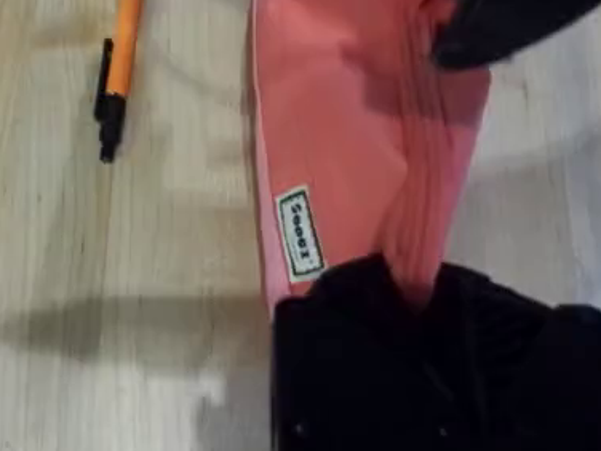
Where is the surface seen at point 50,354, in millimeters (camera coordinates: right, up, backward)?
(-112, -57, -253)

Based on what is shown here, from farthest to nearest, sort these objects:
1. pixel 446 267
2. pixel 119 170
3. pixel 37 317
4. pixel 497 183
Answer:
pixel 497 183 → pixel 119 170 → pixel 37 317 → pixel 446 267

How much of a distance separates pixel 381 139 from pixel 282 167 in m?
0.040

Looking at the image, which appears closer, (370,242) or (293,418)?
(293,418)

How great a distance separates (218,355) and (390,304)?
0.118 metres

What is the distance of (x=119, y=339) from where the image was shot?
25.8 cm

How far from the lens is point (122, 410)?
0.251m

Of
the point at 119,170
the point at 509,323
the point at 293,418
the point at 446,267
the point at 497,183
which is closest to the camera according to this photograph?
the point at 293,418

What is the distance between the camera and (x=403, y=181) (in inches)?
7.48

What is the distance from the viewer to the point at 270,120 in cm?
22.0

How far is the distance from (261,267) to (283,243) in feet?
0.209

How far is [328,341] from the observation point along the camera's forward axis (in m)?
0.147

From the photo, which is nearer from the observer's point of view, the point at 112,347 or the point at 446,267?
the point at 446,267

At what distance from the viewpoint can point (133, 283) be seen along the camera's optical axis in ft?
0.869

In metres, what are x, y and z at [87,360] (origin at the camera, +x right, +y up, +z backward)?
(-0.096, -0.060, -0.254)

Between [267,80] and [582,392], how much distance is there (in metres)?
0.148

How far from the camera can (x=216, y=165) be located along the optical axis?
284 mm

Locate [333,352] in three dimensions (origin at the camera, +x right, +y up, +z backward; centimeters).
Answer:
(0.8, -3.1, -14.4)

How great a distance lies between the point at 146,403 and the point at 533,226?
0.205m

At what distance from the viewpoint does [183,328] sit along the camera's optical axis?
0.863 feet

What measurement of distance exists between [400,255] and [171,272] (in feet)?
0.411

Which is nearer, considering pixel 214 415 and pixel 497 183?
pixel 214 415

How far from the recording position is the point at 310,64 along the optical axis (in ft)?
0.696
